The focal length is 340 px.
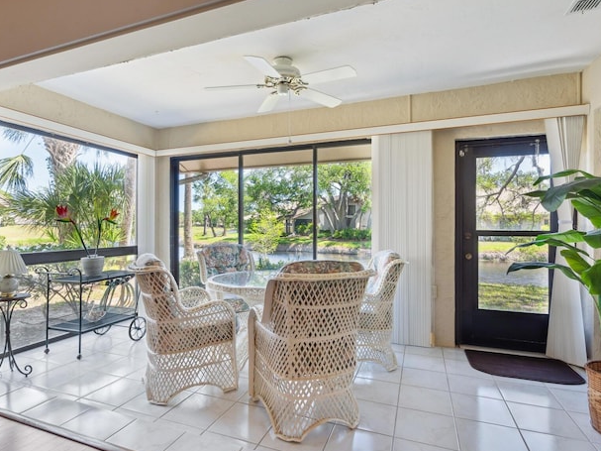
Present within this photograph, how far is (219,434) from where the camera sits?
192cm

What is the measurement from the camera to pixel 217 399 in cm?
231

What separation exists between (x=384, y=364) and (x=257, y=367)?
1.18m

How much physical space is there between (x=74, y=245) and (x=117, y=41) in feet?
9.41

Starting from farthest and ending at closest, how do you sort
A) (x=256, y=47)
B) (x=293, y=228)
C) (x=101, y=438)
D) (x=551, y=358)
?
(x=293, y=228) > (x=551, y=358) > (x=256, y=47) > (x=101, y=438)

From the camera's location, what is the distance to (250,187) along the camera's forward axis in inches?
172

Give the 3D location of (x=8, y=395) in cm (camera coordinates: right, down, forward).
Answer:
(-198, 115, 225)

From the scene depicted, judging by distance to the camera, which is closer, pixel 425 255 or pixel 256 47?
pixel 256 47

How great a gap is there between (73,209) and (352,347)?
3264 mm

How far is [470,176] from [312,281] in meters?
2.50

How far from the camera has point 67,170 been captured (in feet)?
11.7

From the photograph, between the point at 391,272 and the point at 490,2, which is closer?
the point at 490,2

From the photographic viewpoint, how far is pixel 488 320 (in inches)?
135

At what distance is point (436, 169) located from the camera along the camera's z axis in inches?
138

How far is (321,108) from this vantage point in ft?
12.7

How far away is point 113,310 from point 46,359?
102 cm

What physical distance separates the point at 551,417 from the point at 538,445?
40cm

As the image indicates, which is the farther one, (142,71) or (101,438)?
(142,71)

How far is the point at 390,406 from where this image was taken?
88.9 inches

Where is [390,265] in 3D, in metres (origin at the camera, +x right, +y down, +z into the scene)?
(0.72, 0.32, 2.73)

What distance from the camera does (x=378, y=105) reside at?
12.0ft

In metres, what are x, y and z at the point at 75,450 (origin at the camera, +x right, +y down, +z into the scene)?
(-0.89, 0.89, 1.32)

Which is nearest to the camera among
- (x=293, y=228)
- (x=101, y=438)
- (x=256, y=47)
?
(x=101, y=438)
